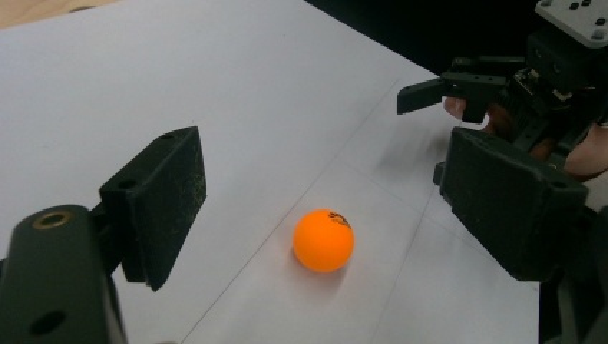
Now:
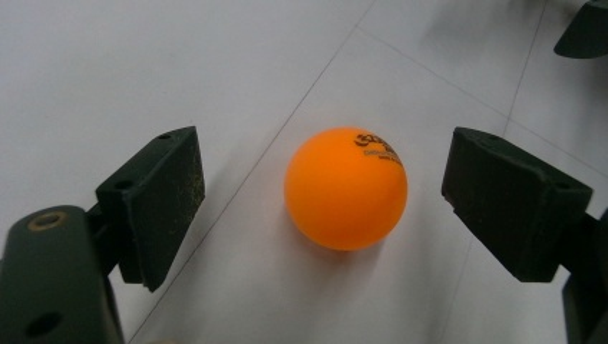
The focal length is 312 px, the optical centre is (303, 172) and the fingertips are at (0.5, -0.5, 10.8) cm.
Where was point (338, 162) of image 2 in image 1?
[320, 223]
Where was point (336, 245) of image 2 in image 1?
[318, 268]
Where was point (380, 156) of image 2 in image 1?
[340, 223]
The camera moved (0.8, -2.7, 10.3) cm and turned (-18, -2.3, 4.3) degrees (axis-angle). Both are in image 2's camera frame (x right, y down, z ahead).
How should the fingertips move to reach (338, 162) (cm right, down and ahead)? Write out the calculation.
Match in image 1: (320, 223)
Lens distortion: small
With the camera's turn undone = (320, 223) rotated by (18, 2.3, -4.3) degrees = (333, 122)
Parallax in y = 122 - 162 = -40 px
Pixels from centre = 122 - 172 = -50 px
Depth = (focal length · move down - pixels from centre · move ahead) / parallax = (312 · (-2.7) - (-50) · 10.3) / (-40) = (-842.4 - (-515)) / (-40) = -327.4 / (-40) = 8.2 cm
Right of the camera = (x - centre x) · depth / focal length = (338 - 303) · 8.2 / 312 = 0.9 cm
Down from the camera = (y - centre y) · depth / focal length = (162 - 172) · 8.2 / 312 = -0.3 cm
From the fingertips = (right, down, depth) - fingertips = (0.9, -0.3, 8.2) - (0.5, -0.5, 10.8) = (0.4, 0.2, -2.6) cm
Would closing now pinch that exact spot? maybe
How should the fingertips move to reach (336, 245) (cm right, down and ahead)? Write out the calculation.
Match in image 1: (318, 268)
Lens distortion: small
With the camera's turn undone = (318, 268) rotated by (18, 2.3, -4.3) degrees = (333, 166)
Parallax in y = 166 - 245 = -79 px
Pixels from centre = 166 - 172 = -6 px
Depth = (focal length · move down - pixels from centre · move ahead) / parallax = (312 · (-2.7) - (-6) · 10.3) / (-79) = (-842.4 - (-61.8)) / (-79) = -780.6 / (-79) = 9.9 cm
Right of the camera = (x - centre x) · depth / focal length = (336 - 303) · 9.9 / 312 = 1.0 cm
Down from the camera = (y - centre y) · depth / focal length = (245 - 172) · 9.9 / 312 = 2.3 cm
From the fingertips = (right, down, depth) - fingertips = (1.0, 2.3, 9.9) - (0.5, -0.5, 10.8) = (0.5, 2.8, -0.9) cm
Would closing now pinch that exact spot? no
